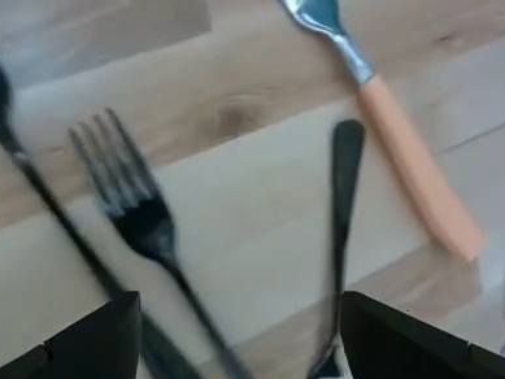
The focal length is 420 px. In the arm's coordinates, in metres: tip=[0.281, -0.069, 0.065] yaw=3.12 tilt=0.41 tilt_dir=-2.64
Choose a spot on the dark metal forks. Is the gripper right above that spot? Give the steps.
Dark metal forks: pixel (153, 240)
Going straight down, the gripper lands at: (168, 261)
Gap right in the picture ≈ -0.005 m
Gap up in the picture ≈ 0.009 m
Picture right, in the arm's axes = (cos(yaw), sin(yaw)) = (cos(3.12), sin(3.12)) = (-1.000, 0.022)
Picture up, in the arm's axes = (-sin(yaw), cos(yaw)) = (-0.022, -1.000)
Move = gap right * picture right + gap up * picture up = -0.005 * (-1.000, 0.022) + 0.009 * (-0.022, -1.000) = (0.005, -0.009) m
Goal = tip + move = (0.281, -0.069) + (0.005, -0.009) = (0.286, -0.078) m
Distance to move = sqrt(0.005^2 + (-0.009)^2) = 0.010 m
Lined up (within 0.02 m)? 0.010 < 0.02, so yes
